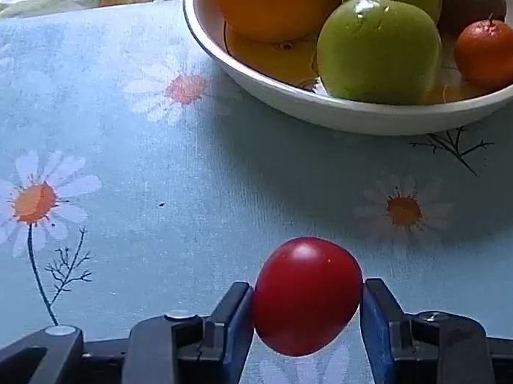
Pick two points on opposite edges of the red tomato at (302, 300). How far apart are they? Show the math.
Physical span: about 3.3 cm
Edges: (277, 352), (332, 242)
Apparent span = sqrt((332 - 277)^2 + (352 - 242)^2) = 123 px
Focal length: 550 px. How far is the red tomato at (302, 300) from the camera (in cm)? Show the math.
Distance = focal length * physical span / apparent span = 550 * 3.3 / 123 = 14.8 cm
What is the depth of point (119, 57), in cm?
28.8
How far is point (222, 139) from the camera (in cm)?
24.8
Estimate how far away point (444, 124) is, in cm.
22.7
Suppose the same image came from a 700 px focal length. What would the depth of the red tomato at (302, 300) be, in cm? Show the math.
Distance = focal length * physical span / apparent span = 700 * 3.3 / 123 = 18.8 cm
